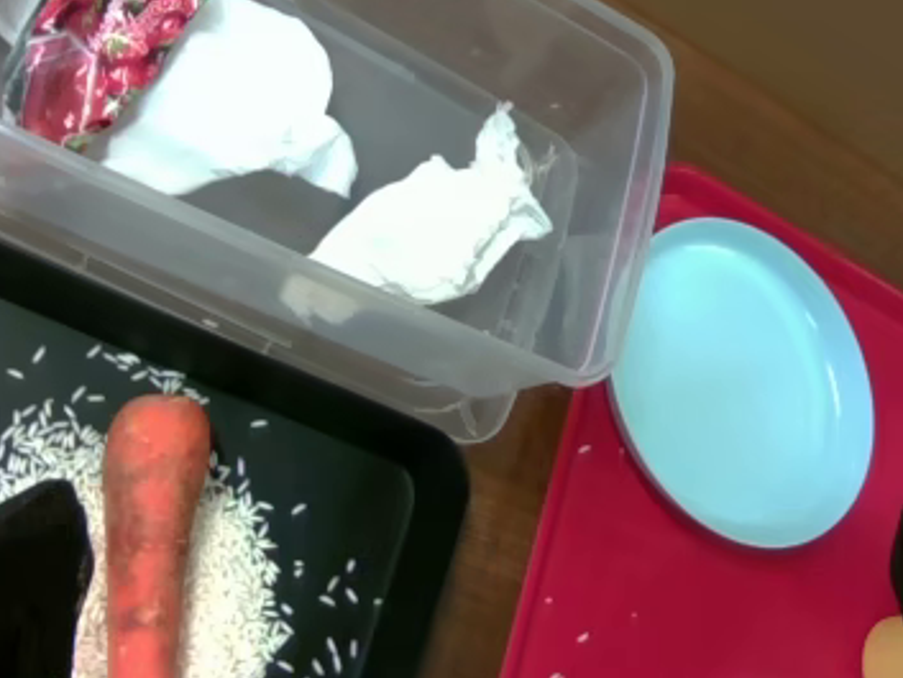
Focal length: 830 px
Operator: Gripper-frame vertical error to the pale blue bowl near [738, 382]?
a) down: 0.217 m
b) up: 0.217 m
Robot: a
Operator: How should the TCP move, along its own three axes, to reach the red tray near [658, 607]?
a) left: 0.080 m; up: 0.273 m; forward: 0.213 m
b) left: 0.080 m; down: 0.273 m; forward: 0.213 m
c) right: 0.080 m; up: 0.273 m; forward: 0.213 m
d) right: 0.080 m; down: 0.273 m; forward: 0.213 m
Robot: d
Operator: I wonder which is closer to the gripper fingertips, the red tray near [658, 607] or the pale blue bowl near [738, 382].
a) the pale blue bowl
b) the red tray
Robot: b
